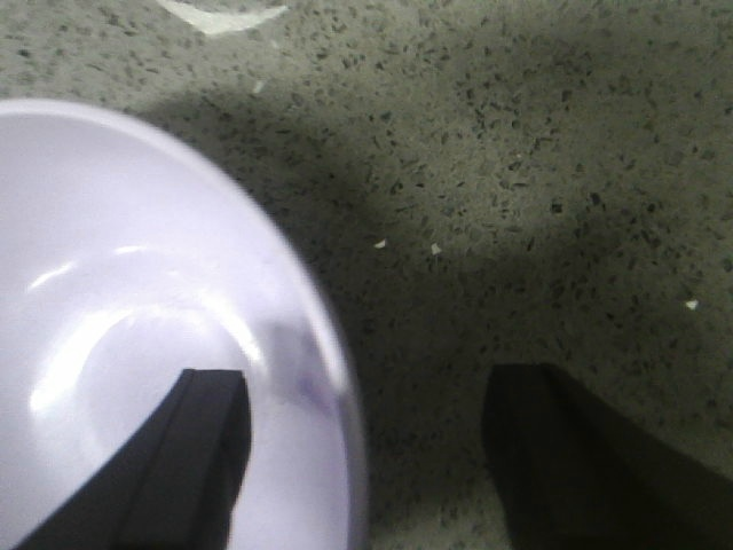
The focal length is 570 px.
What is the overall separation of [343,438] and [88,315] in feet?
0.277

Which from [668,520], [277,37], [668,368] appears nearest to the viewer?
[668,520]

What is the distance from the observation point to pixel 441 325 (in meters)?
0.143

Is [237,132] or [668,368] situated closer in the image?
[668,368]

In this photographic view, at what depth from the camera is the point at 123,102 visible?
0.163m

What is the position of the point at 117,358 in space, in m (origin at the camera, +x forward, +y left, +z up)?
(0.152, 0.067, -0.027)

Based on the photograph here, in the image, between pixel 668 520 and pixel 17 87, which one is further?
pixel 17 87

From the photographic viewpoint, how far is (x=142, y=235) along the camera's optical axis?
0.142m

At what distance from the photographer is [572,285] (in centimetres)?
13.7

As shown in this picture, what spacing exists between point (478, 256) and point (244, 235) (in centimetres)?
5.7

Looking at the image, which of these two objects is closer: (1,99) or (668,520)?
(668,520)

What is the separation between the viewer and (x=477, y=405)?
14.1cm

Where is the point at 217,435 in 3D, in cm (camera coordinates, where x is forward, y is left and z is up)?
(8.5, 2.2, -2.7)

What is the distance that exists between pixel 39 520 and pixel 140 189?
9.3cm

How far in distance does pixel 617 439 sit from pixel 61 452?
0.460 ft

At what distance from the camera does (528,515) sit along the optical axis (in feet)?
0.259

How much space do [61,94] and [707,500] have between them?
0.178 m

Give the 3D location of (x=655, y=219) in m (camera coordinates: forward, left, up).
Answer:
(0.134, -0.067, 0.008)

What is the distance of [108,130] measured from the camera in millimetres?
106

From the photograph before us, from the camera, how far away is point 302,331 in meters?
0.133

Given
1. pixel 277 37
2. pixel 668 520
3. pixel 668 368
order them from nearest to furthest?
pixel 668 520 < pixel 668 368 < pixel 277 37

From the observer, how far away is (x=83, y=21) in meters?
0.166

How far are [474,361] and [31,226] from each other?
0.113 metres
